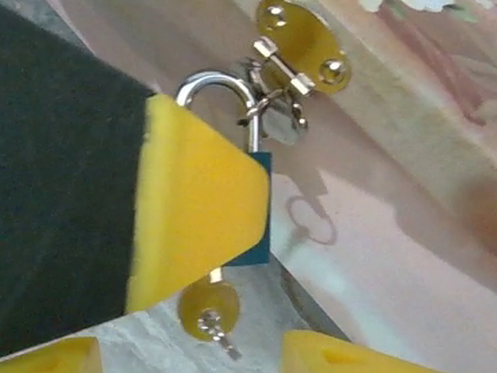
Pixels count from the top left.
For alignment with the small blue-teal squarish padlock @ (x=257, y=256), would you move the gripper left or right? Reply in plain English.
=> In the photo, the small blue-teal squarish padlock @ (x=257, y=256) is found to the right of the gripper.
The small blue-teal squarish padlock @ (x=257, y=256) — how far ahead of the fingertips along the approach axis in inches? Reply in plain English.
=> The forward offset of the small blue-teal squarish padlock @ (x=257, y=256) from the gripper's fingertips along the tool axis is 0.9 in.
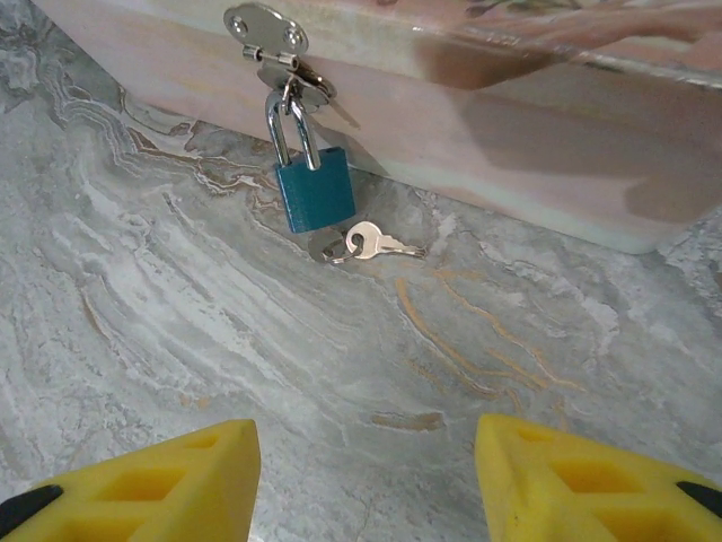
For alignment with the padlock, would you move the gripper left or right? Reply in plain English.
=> In the photo, the padlock is found to the left of the gripper.
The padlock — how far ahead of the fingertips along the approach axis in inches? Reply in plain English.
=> The forward offset of the padlock from the gripper's fingertips along the tool axis is 3.0 in.
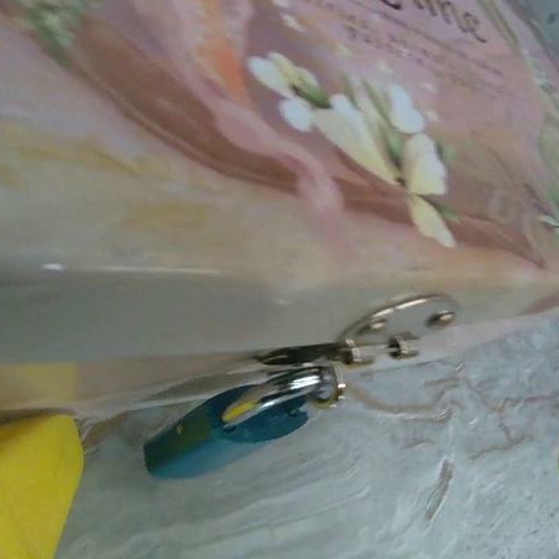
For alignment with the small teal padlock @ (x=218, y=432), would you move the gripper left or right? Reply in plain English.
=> In the photo, the small teal padlock @ (x=218, y=432) is found to the left of the gripper.
